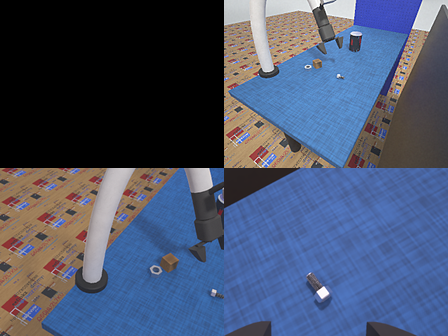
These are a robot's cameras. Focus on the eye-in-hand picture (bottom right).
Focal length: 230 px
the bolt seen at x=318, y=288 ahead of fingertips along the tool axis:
116 mm
